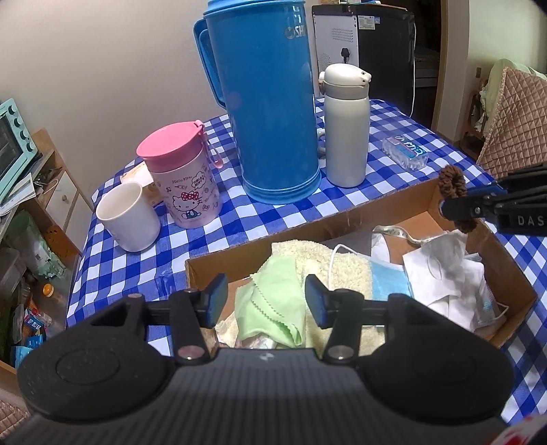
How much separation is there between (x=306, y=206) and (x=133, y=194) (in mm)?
260

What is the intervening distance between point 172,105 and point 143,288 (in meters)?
0.842

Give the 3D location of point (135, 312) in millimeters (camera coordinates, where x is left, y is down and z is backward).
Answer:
(47, 34, -79)

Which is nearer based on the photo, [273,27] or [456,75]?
[273,27]

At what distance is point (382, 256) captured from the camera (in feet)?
0.894

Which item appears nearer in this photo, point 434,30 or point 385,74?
point 385,74

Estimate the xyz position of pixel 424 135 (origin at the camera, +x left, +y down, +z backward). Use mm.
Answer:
(-362, -187, -481)

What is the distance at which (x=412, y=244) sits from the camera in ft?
0.964

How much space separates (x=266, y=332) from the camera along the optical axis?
17.9cm

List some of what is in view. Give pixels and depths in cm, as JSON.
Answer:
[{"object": "pink lidded cup", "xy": [184, 178], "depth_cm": 31.9}]

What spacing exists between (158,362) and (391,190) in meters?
0.402

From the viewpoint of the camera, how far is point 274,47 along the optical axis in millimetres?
234

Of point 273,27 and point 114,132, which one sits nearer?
point 273,27

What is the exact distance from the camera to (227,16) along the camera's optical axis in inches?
8.22

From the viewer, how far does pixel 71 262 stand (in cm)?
78.9

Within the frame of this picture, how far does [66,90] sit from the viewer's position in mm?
675

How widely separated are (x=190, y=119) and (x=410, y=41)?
3.135ft

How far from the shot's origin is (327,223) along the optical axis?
27.2cm
